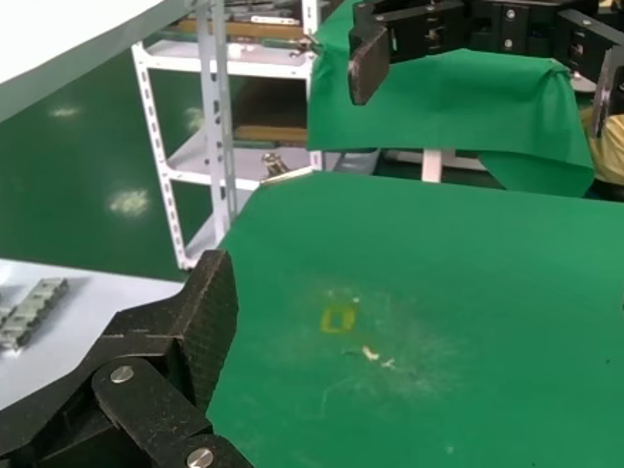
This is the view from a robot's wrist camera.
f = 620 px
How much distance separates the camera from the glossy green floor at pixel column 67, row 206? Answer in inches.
92.8
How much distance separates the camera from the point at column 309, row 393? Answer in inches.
20.7
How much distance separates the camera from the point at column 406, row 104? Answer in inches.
54.4
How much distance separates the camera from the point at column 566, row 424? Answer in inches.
19.1
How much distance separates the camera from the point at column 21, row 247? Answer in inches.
85.2
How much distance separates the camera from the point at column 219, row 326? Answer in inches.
5.7
